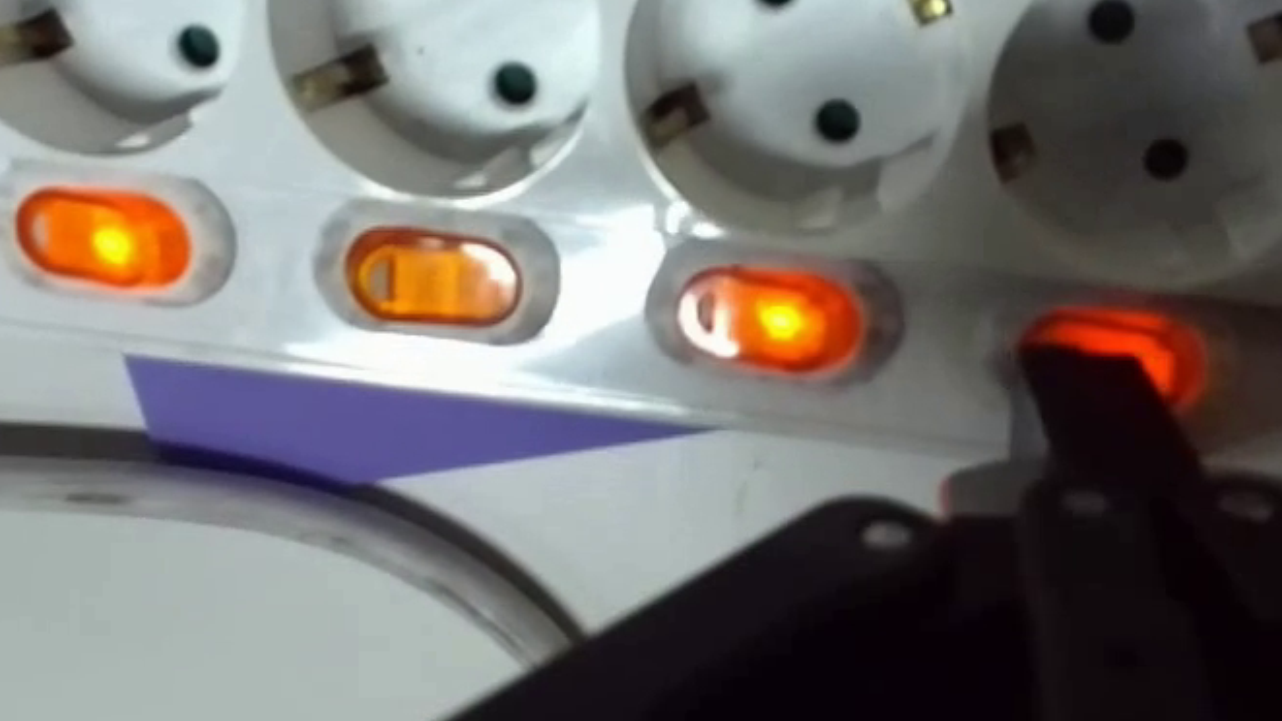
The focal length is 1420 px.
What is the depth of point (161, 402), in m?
0.22
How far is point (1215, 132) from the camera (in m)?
0.18
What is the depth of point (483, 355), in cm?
17.9
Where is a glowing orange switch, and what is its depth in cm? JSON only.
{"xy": [1154, 338], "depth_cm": 17.1}
